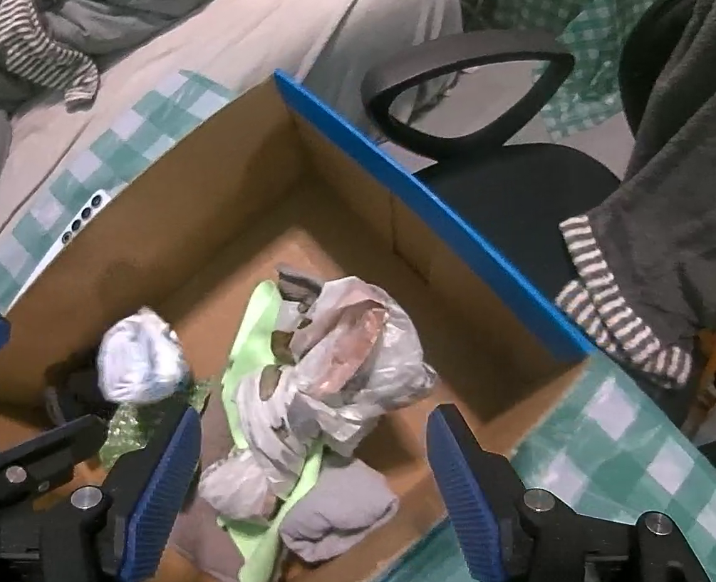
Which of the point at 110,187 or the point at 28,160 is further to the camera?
the point at 28,160

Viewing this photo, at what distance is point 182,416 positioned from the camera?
0.104 meters

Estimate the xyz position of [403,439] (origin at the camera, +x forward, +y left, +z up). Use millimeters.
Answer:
(264, -30, -92)

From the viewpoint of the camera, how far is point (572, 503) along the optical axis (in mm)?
239

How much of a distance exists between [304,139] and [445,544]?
0.905 feet

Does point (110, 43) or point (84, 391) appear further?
point (110, 43)

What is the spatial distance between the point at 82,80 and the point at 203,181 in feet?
2.676

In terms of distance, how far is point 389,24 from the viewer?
0.845 m

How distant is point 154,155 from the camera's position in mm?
359

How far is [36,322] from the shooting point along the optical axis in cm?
22.5

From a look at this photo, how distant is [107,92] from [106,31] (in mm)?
148

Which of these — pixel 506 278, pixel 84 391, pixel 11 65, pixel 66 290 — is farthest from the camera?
pixel 11 65

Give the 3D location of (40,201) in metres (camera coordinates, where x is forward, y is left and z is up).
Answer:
(0.354, 0.318, 0.094)

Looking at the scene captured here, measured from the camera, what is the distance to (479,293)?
0.721ft

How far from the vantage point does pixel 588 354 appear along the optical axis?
163mm

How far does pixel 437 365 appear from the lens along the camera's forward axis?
27.5cm

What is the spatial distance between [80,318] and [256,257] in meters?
0.134

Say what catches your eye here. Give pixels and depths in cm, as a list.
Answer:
- light green strap [259, 326]: 23.2 cm
